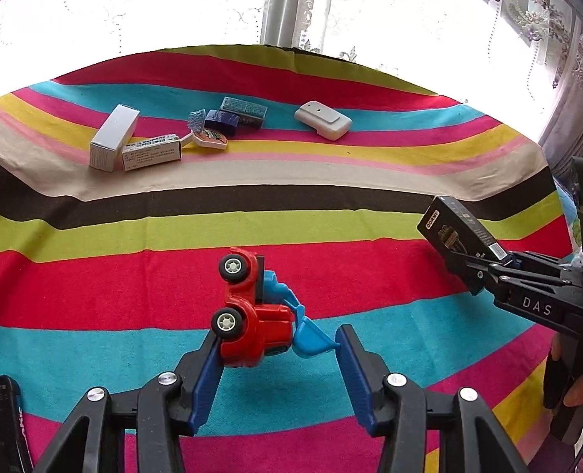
the point at <198, 256> or the point at <434, 173> nearer camera: the point at <198, 256>
the point at <271, 96> distance to camera: 40 cm
3D distance between the point at <233, 218> and the point at <434, 173>: 34 cm
the point at <271, 96> / the point at <198, 256> distance: 34 cm
